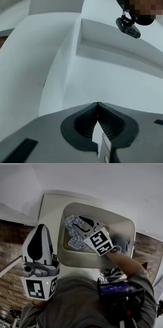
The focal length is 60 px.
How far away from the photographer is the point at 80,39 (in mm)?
380

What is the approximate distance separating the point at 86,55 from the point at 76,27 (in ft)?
0.568

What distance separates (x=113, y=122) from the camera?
69 mm

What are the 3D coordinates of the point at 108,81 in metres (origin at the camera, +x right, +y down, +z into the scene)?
(0.154, 0.003, 0.352)

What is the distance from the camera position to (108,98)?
0.336m

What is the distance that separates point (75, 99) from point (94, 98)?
0.098 meters

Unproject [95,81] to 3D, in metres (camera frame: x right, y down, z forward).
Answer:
(0.075, 0.001, 0.354)

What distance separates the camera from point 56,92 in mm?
240

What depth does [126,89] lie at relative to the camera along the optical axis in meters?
0.339

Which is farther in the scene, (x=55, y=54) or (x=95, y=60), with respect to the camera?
(x=95, y=60)

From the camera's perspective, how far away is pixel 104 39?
350 millimetres

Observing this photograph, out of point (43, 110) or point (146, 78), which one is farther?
point (146, 78)

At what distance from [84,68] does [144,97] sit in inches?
18.20

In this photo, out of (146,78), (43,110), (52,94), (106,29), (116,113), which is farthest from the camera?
(146,78)

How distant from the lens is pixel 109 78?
0.355m

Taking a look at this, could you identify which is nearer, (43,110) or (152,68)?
(43,110)

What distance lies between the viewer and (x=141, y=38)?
23.0 cm

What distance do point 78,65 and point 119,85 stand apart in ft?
0.898

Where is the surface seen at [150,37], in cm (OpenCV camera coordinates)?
(50.3, -32.3, 23.6)

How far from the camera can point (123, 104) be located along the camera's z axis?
32.5 cm

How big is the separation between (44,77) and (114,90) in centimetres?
34.1

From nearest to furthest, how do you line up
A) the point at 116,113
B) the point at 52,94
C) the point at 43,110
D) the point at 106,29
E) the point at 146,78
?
the point at 116,113 < the point at 43,110 < the point at 52,94 < the point at 106,29 < the point at 146,78

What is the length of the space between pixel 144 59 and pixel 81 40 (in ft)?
1.835
